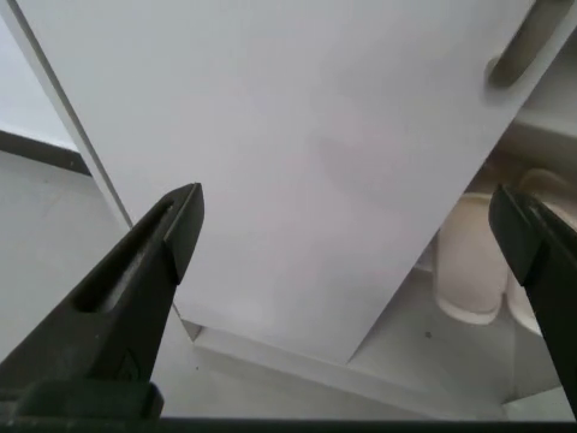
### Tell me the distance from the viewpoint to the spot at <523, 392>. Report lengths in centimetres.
approx. 48.3 cm

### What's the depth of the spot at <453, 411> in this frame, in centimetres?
approx. 49.3 cm

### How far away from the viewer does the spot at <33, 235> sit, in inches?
approx. 29.9 in

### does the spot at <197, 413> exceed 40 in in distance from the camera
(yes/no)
no

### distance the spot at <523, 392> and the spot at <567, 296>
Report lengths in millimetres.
approx. 513 mm

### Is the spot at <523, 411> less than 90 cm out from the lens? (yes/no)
yes

